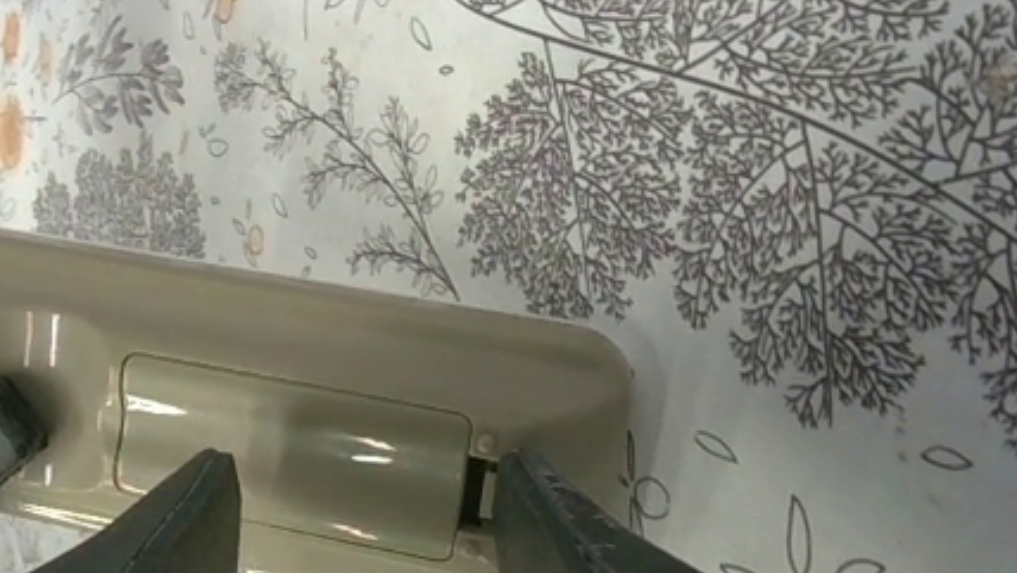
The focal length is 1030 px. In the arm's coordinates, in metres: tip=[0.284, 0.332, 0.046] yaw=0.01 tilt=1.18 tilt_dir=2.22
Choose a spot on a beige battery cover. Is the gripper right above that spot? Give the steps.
Beige battery cover: pixel (364, 393)
Spot straight below the gripper: (410, 468)
Error right in the picture ≈ -0.007 m
Error up in the picture ≈ 0.011 m
Picture right, in the arm's axes = (cos(yaw), sin(yaw)) = (cos(0.01), sin(0.01)) = (1.000, 0.010)
Picture up, in the arm's axes = (-sin(yaw), cos(yaw)) = (-0.010, 1.000)
Move = error right × picture right + error up × picture up = -0.007 × (1.000, 0.010) + 0.011 × (-0.010, 1.000) = (-0.007, 0.011) m
Target = tip + move = (0.284, 0.332) + (-0.007, 0.011) = (0.277, 0.343) m
Distance to move = √((-0.007)² + 0.011²) = 0.013 m
Lined up (within 0.02 m)? 0.013 < 0.02, so yes
